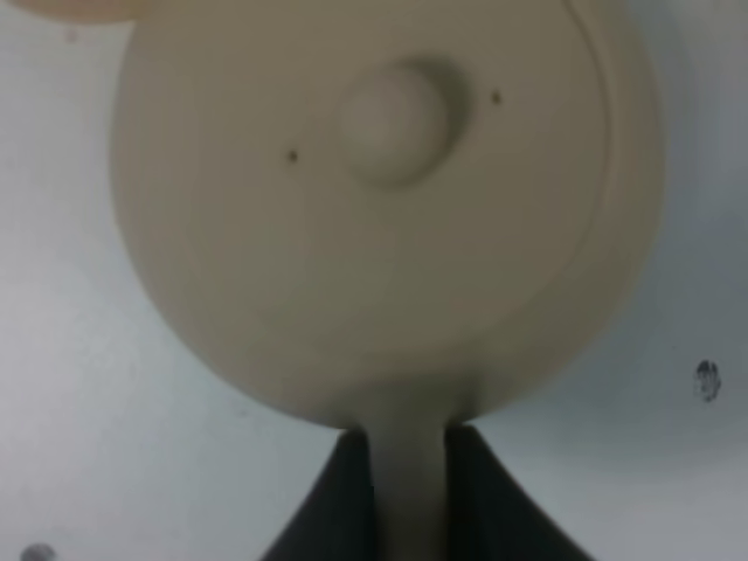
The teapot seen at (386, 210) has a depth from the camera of 14.6 centimetres.
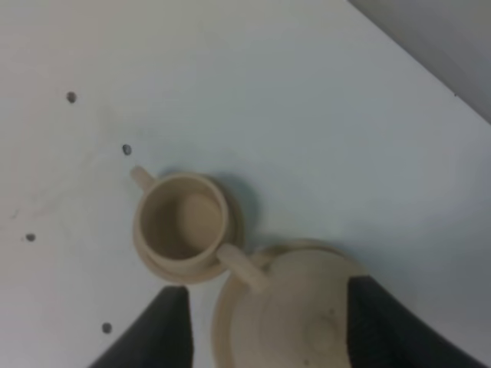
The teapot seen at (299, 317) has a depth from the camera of 22.5 centimetres.
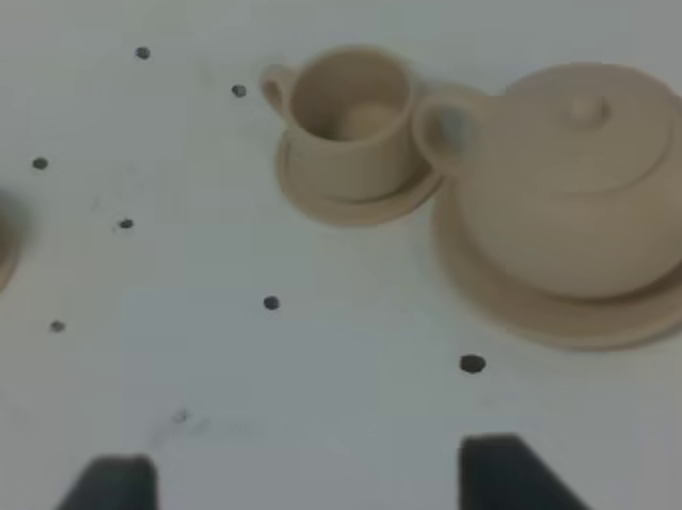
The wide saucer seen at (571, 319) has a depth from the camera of 43.4 centimetres.
